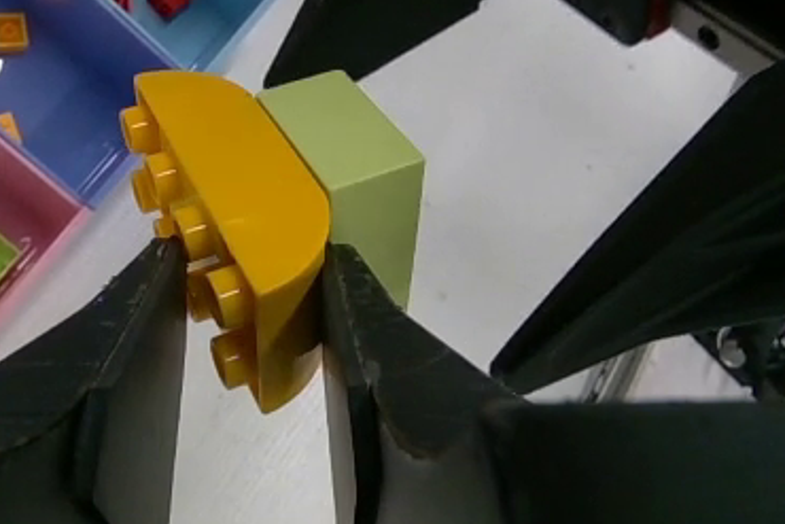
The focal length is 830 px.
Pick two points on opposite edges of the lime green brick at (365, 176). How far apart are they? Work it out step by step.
Actual size: about 4.2 cm
Opposite edges: (315, 77), (413, 269)
Size in pixels = sqrt((413 - 315)^2 + (269 - 77)^2) = 216 px
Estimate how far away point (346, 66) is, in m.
0.20
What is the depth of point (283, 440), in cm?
43.1
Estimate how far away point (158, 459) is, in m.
0.11
